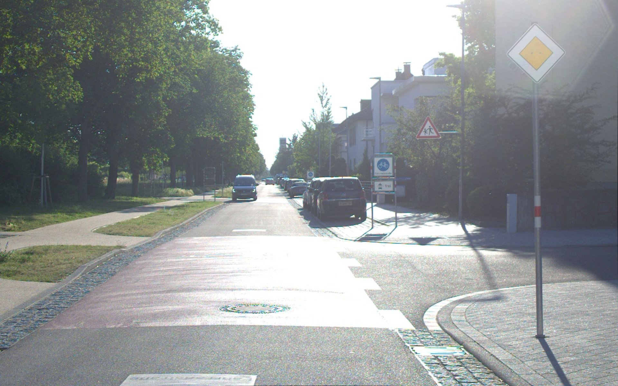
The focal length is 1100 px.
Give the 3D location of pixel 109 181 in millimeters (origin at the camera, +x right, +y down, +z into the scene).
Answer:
(-11097, -398, 62019)

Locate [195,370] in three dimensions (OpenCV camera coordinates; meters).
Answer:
(-0.92, 1.48, 9.07)

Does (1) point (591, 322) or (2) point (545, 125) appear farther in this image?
(2) point (545, 125)

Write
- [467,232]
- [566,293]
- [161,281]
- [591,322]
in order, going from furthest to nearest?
[467,232] → [161,281] → [566,293] → [591,322]

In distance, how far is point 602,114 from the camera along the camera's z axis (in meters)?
35.7

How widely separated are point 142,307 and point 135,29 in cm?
1996

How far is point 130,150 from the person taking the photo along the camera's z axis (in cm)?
6208

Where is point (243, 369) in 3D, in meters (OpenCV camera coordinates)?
(-0.53, 1.49, 9.17)

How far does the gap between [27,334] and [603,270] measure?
34.3 feet

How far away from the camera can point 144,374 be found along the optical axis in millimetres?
8929

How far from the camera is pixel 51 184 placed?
4306 cm

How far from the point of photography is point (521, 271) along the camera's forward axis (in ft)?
60.2

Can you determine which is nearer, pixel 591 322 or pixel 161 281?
pixel 591 322

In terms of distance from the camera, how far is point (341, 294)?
594 inches

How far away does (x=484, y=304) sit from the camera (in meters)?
14.1

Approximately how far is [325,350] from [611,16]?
28.2 m

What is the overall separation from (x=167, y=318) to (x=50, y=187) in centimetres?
3963

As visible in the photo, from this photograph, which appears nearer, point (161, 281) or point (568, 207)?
point (161, 281)

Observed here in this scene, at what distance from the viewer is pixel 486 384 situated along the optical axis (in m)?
8.69

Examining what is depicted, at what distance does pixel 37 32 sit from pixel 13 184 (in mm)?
14327

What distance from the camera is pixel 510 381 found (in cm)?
878

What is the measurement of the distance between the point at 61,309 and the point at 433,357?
18.0 ft

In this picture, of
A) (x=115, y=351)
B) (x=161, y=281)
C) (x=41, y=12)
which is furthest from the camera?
(x=41, y=12)
